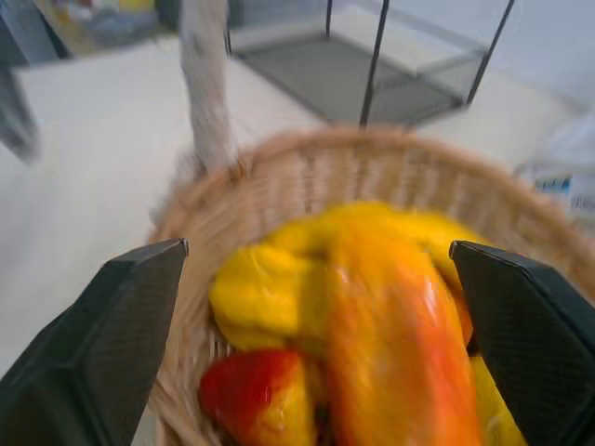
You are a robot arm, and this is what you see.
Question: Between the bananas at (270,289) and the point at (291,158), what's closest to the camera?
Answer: bananas at (270,289)

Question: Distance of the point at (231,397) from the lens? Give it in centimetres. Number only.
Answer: 15.2

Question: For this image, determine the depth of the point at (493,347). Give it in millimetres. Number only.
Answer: 81

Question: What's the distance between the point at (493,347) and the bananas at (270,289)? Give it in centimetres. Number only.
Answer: 12.0

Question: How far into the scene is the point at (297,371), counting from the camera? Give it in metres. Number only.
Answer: 0.156

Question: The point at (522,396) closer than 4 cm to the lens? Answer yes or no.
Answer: No.

